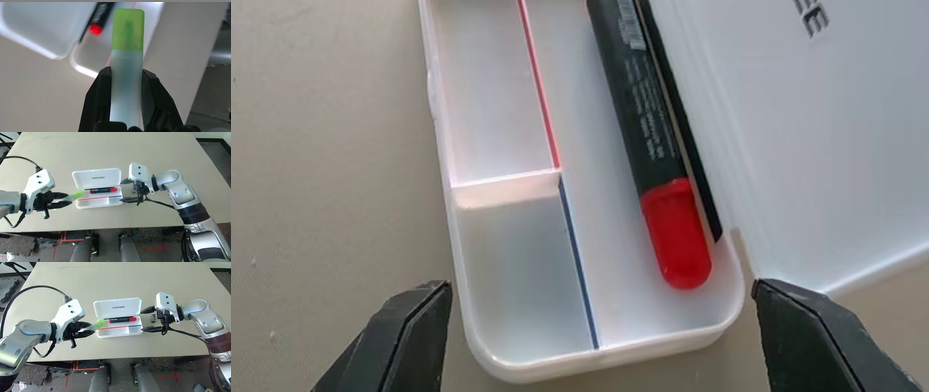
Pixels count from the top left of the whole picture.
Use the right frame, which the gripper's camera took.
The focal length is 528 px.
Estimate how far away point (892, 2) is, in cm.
12.1
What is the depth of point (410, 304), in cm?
10.4
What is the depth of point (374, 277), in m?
0.174
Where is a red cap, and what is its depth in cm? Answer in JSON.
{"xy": [677, 234], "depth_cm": 16.9}
